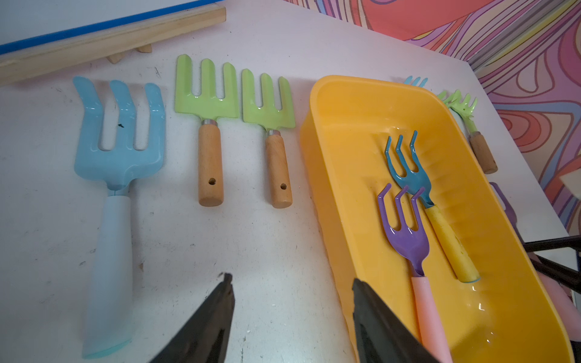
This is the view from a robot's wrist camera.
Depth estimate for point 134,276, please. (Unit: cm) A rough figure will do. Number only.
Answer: 16
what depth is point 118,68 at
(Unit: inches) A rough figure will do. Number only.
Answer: 9
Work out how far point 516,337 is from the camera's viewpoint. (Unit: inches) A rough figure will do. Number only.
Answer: 10
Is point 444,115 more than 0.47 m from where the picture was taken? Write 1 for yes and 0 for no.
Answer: 0
